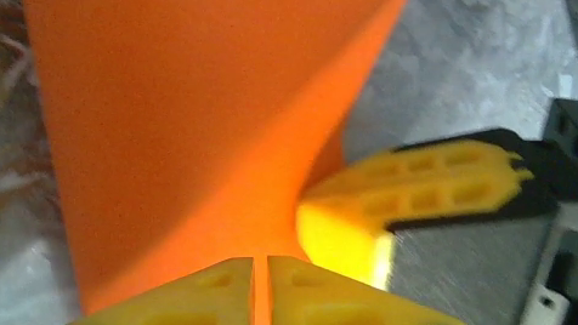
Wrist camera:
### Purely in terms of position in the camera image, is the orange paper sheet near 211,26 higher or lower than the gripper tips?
higher

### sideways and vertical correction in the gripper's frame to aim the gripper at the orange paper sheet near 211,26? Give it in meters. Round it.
left: 0.01 m / up: 0.04 m

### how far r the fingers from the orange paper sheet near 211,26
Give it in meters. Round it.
0.06 m

